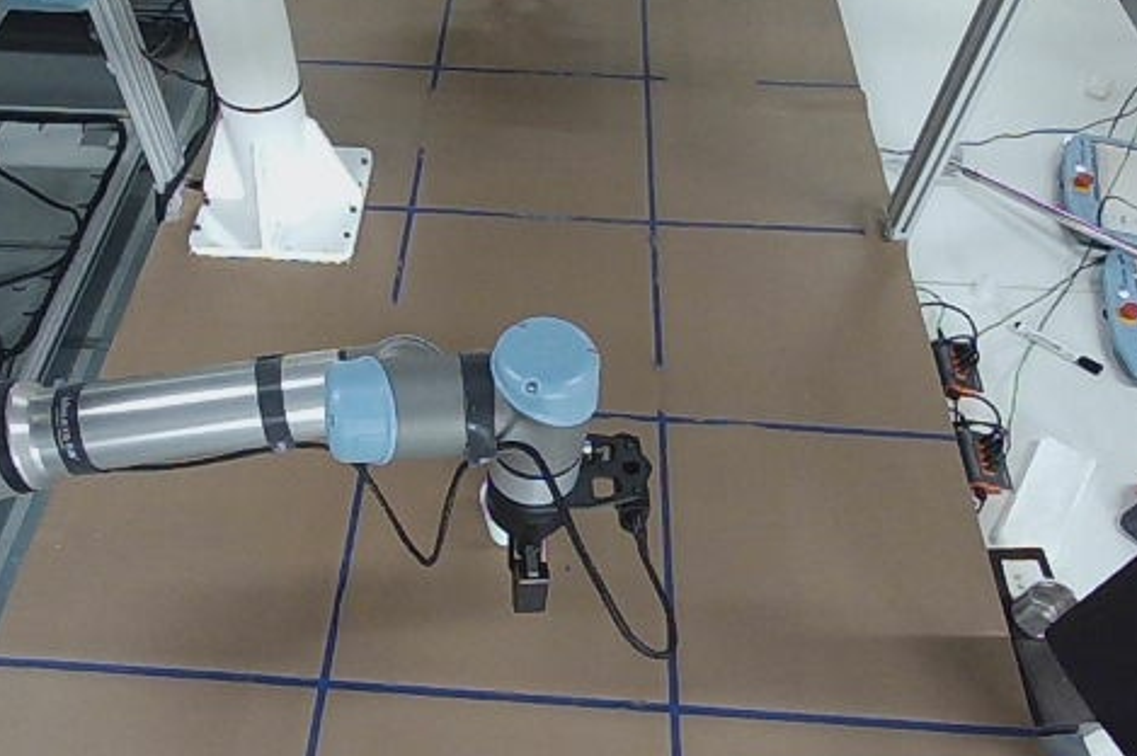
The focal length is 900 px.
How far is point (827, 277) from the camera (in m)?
1.403
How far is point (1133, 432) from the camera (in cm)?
134.9
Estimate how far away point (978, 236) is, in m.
1.608
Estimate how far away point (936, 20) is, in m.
1.997
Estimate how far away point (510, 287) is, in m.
1.381
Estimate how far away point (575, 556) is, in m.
1.117
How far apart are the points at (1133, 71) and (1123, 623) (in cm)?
156.8
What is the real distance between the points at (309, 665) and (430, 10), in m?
1.405
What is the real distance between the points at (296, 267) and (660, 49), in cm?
88.8
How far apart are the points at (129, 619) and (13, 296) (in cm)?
163.5
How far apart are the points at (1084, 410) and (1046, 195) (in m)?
0.510
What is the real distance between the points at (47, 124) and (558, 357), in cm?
280.7
